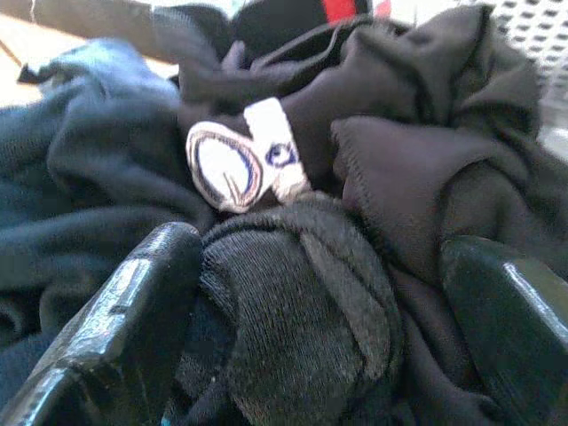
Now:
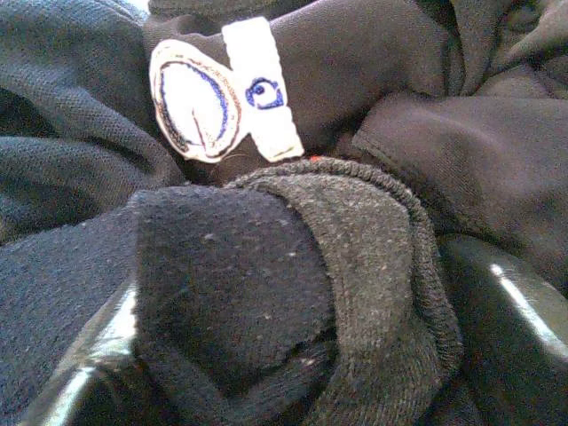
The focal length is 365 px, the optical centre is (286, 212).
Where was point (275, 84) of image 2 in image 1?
[289, 146]
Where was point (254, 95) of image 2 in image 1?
[272, 156]
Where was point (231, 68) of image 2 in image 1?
[253, 139]
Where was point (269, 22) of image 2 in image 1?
[280, 101]
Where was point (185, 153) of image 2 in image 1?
[219, 206]
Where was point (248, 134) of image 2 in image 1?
[270, 186]
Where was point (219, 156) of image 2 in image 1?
[247, 206]
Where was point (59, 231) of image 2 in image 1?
hidden
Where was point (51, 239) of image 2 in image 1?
hidden
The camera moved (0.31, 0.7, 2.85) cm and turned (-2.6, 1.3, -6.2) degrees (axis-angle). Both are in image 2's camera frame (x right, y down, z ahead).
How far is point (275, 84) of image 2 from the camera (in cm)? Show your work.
Match in image 1: (289, 146)
Lens distortion: small
Without the rotation = (289, 146) rotated by (2.6, -1.3, 6.2) degrees = (289, 129)
Shift in y = 129 − 84 = 45 px
Pixels from centre = 129 − 212 = -83 px
Depth = (focal length × move down − pixels from centre × move ahead) ÷ shift = (365 × 0.7 − (-83) × 2.85) ÷ 45 = (255.5 − (-236.55)) ÷ 45 = 492.05 ÷ 45 = 10.9 cm
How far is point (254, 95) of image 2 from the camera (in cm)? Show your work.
Match in image 1: (272, 156)
Lens distortion: small
Without the rotation = (272, 156) rotated by (2.6, -1.3, 6.2) degrees = (271, 137)
Shift in y = 137 − 95 = 42 px
Pixels from centre = 137 − 212 = -75 px
Depth = (focal length × move down − pixels from centre × move ahead) ÷ shift = (365 × 0.7 − (-75) × 2.85) ÷ 42 = (255.5 − (-213.75)) ÷ 42 = 469.25 ÷ 42 = 11.2 cm
